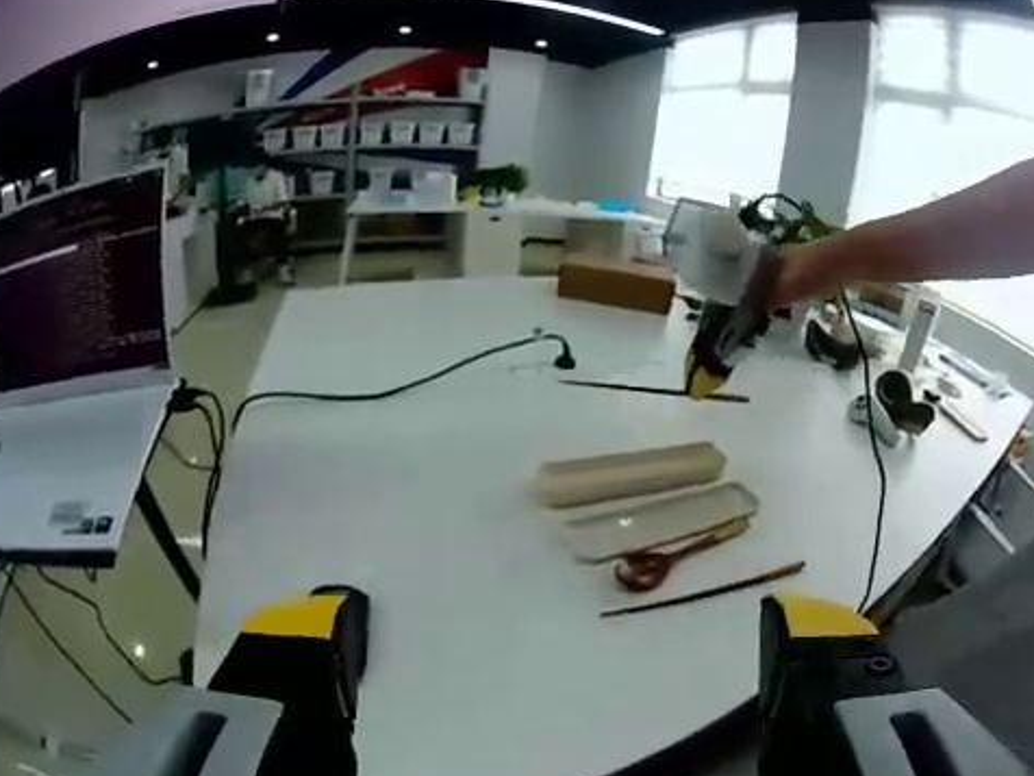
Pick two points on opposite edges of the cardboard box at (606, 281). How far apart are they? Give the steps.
True size ≈ 30.0 cm
Edge pixels: (559, 274), (672, 293)
Size in pixels = √((672 − 559)² + (293 − 274)²) = 115 px
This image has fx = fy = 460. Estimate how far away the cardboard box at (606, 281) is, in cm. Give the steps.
Depth = focal length × true size / size in pixels = 460 × 30.0 / 115 = 120.0 cm
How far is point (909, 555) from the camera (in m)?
0.449
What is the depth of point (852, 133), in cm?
234.8
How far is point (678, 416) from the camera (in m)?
0.702
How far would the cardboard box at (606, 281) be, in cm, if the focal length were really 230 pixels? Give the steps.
Depth = focal length × true size / size in pixels = 230 × 30.0 / 115 = 60.0 cm
